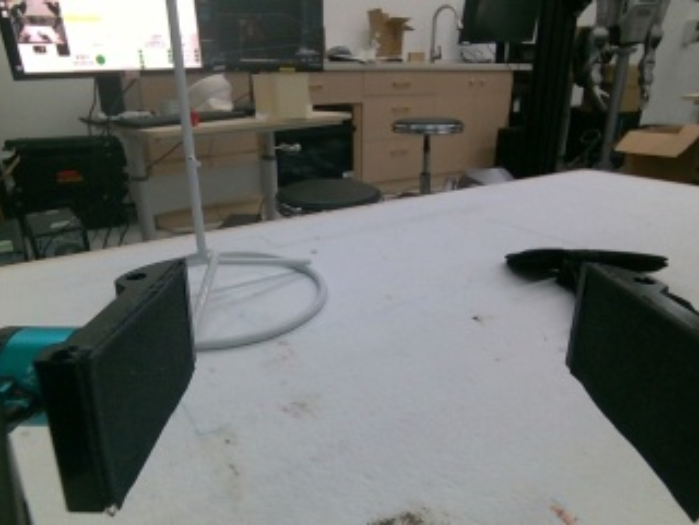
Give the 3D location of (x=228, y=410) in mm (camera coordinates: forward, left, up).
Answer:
(207, 53, -65)

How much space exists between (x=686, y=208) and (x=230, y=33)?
168.2cm

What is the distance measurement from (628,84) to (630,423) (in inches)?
159.44

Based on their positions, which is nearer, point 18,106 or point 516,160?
point 18,106

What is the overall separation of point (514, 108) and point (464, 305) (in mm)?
3575

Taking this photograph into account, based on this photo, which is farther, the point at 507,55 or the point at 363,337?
the point at 507,55

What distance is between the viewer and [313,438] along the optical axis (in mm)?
190

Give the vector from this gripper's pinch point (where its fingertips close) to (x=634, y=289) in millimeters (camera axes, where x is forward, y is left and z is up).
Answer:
(-31, -43, 3)

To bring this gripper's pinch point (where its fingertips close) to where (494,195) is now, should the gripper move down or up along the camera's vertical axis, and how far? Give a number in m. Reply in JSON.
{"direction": "up", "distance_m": 0.086}

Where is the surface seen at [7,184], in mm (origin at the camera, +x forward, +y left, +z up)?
(2286, 1700, 386)

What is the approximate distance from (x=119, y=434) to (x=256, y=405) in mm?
149

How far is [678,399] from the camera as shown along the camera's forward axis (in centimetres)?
7.0

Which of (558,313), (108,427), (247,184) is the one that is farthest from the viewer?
(247,184)

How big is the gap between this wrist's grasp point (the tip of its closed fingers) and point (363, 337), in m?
0.154

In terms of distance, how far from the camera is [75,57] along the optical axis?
140.4cm

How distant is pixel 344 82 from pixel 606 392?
2879 mm

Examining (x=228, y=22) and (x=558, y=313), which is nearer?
(x=558, y=313)

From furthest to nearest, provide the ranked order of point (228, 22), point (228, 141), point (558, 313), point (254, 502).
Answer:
point (228, 141) > point (228, 22) > point (558, 313) > point (254, 502)

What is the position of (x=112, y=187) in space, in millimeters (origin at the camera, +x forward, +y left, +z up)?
(2485, 1266, 403)

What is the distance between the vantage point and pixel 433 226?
0.454 m

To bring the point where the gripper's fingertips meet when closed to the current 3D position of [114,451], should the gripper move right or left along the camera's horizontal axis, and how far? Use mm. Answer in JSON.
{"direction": "left", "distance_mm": 38}

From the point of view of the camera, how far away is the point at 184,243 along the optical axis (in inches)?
16.24

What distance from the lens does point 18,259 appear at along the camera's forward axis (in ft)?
4.085

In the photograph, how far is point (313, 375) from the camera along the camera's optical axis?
231mm

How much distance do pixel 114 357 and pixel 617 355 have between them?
0.272 feet

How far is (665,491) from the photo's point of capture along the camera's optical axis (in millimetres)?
168

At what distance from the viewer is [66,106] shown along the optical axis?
2570mm
